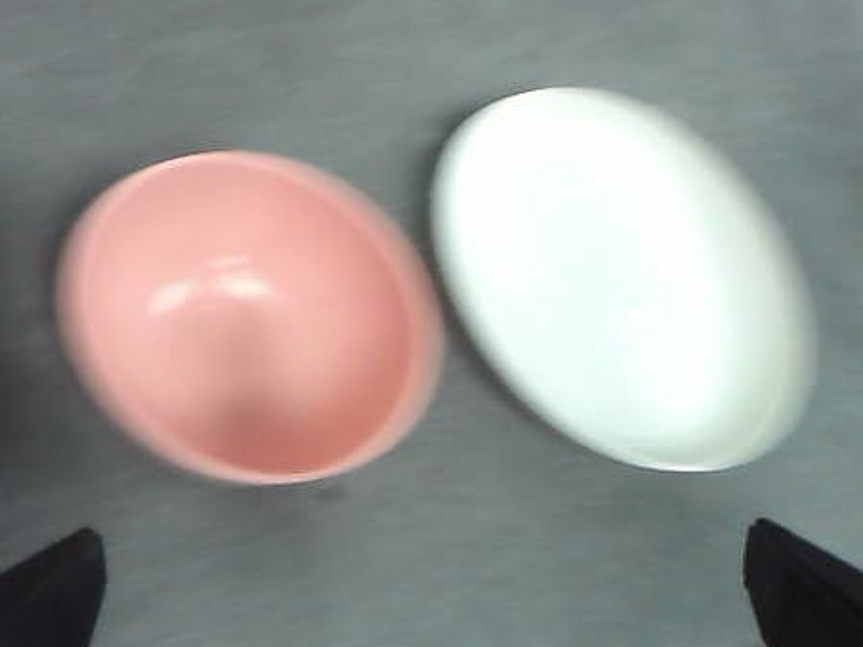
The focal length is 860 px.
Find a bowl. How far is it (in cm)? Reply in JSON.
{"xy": [247, 317], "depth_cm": 33.5}
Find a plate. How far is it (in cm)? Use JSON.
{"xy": [625, 273], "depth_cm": 43.4}
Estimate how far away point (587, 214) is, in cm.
44.0
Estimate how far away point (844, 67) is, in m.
0.606
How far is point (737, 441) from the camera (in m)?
0.412
